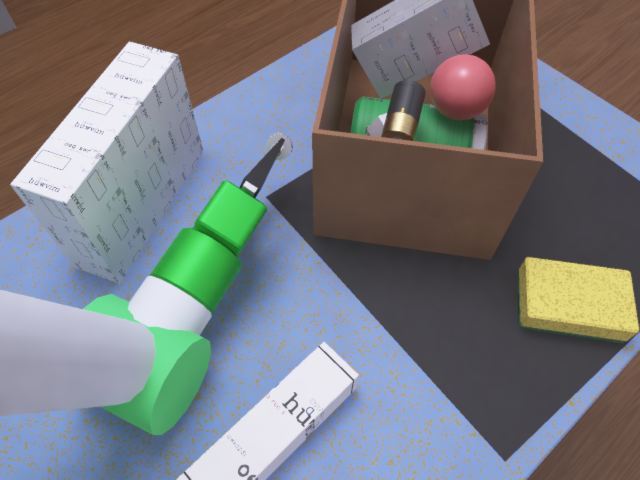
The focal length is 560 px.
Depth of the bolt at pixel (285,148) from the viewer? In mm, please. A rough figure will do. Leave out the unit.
595
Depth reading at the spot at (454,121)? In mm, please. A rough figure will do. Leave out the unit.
603
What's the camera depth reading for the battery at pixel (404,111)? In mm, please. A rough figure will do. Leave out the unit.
541
